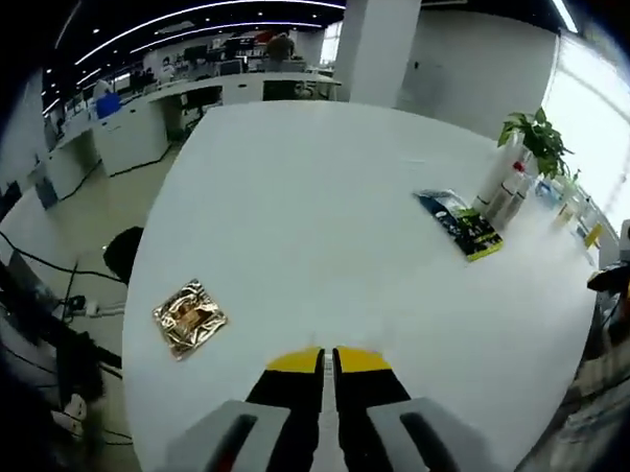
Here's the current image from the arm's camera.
The flat dark-and-green packet located at (459, 222) closer than 10 cm to the lens?
1. No 2. Yes
Answer: 1
what is distance of the crumpled gold foil sachet located at (190, 316) to the camera
1. 30.7 cm 2. 17.1 cm
Answer: 2
Estimate the distance between the camera and the spot at (234, 284).
1. 8.3 cm 2. 20.2 cm 3. 12.9 cm 4. 31.5 cm
Answer: 2
Depth reading at the spot at (295, 93)?
1. 375.7 cm 2. 540.2 cm 3. 261.4 cm 4. 181.8 cm
Answer: 3
How far from the camera would you say the round white table located at (326, 212) is?
1. 83.7 cm 2. 28.8 cm 3. 49.1 cm 4. 16.9 cm
Answer: 2
The spot at (374, 198): less than 10 cm from camera?
1. Yes 2. No
Answer: 2
How far is the tall white tube located at (497, 177) from where the picture was taken?
1. 45.1 cm 2. 26.0 cm
Answer: 2
